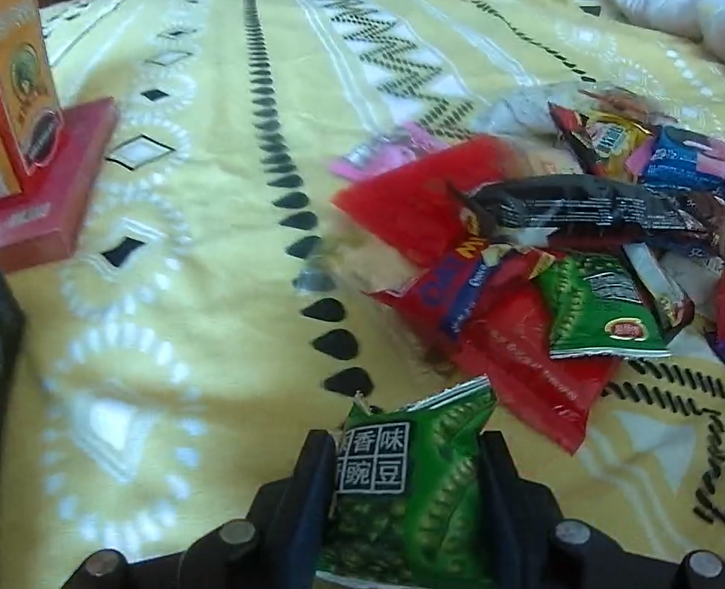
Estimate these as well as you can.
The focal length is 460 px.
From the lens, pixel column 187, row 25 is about 19 inches away.
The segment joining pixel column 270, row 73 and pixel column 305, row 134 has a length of 5 inches.
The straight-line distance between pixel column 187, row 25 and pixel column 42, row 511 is 22 inches.
